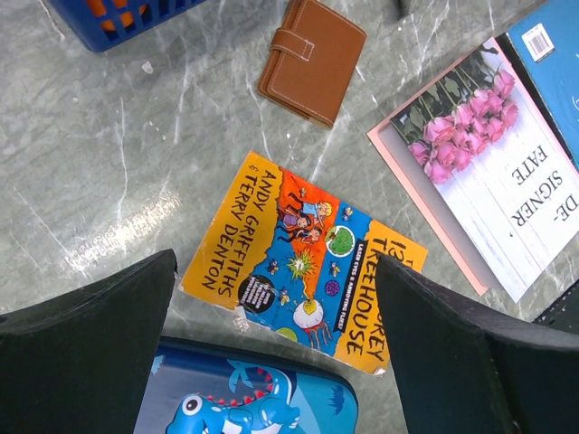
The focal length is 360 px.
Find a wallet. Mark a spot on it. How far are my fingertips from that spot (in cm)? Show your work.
Where the fingertips would meet: at (274, 261), depth: about 14.9 cm
Wallet: at (317, 47), depth: about 32.5 cm
Forward = object depth - fingertip depth = 32.5 - 14.9 = 17.6 cm
Right of the fingertips: about 3.3 cm
Down from the fingertips: about -17.6 cm
Straight-line distance = sqrt(forward^2 + right^2 + down^2) = sqrt(17.6^2 + 3.3^2 + (-17.6)^2) = 25.1 cm
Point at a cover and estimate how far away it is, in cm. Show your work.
Pixel: (288, 253)
Edge pixels: (279, 332), (346, 204)
Span in pixels = sqrt((346 - 279)^2 + (332 - 204)^2) = 144 px
True span: about 12.7 cm
Depth = focal length * true span / span in pixels = 360 * 12.7 / 144 = 31.8 cm
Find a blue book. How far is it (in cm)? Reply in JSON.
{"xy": [545, 38], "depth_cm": 39.0}
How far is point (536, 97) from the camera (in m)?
0.39
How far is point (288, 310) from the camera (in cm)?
30.3
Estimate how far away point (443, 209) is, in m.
0.34
